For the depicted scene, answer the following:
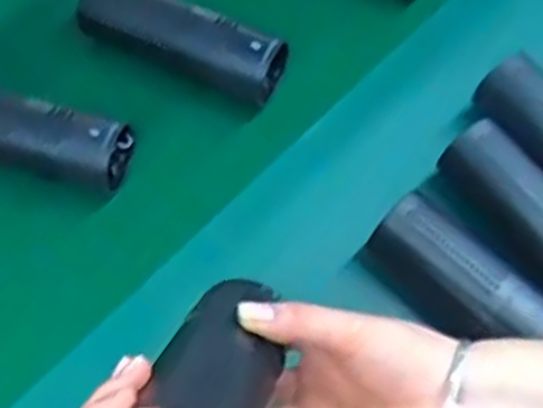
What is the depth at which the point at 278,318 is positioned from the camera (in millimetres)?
397

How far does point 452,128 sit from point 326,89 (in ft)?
0.423

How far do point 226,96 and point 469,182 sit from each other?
205 mm

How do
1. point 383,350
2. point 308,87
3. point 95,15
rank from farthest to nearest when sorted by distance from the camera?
point 308,87 > point 95,15 > point 383,350

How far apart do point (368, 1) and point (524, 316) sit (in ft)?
1.026

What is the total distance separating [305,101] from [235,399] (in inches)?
16.72

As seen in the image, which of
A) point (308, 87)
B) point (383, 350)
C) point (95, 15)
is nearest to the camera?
point (383, 350)

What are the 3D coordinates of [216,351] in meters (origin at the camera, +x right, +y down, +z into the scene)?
(-0.025, 0.068, 0.399)

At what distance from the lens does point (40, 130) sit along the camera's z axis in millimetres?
615

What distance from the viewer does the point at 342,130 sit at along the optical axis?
2.548 ft

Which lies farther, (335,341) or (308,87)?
(308,87)

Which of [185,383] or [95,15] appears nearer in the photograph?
[185,383]

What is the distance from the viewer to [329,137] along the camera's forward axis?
30.90 inches

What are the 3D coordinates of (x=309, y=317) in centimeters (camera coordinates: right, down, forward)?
(1.8, 5.3, 39.9)

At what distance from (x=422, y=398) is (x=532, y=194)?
0.832 ft

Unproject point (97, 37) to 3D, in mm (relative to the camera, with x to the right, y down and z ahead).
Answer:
(-142, -136, 696)

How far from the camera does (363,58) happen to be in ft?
2.430

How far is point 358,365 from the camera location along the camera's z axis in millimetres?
401

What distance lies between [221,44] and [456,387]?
35.1 centimetres

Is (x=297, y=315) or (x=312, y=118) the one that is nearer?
(x=297, y=315)

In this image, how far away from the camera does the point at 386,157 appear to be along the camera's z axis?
752mm

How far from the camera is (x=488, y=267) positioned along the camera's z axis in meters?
0.571

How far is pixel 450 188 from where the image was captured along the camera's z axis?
0.614 metres
